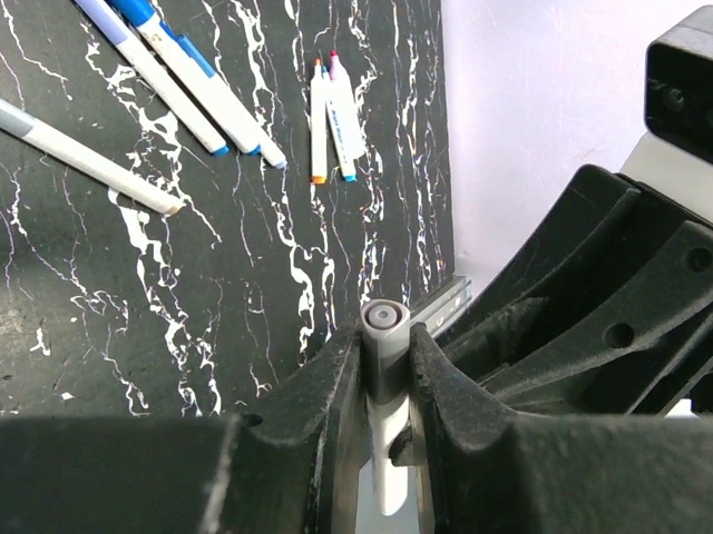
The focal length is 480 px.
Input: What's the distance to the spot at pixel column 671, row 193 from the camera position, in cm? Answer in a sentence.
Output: The camera is separated from the spot at pixel column 671, row 193 by 16.1 cm.
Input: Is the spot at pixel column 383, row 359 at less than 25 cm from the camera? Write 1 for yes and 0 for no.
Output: 1
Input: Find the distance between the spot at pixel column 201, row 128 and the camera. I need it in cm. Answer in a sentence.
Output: The distance between the lens and the spot at pixel column 201, row 128 is 33.6 cm.
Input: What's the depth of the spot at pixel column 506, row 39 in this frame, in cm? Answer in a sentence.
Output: The z-distance from the camera to the spot at pixel column 506, row 39 is 68.3 cm.
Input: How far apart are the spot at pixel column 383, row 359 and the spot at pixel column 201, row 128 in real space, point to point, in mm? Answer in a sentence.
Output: Going straight from the spot at pixel column 383, row 359 to the spot at pixel column 201, row 128 covers 271 mm.
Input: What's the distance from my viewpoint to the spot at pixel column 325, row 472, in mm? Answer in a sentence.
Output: The camera sees the spot at pixel column 325, row 472 at a depth of 61 mm.
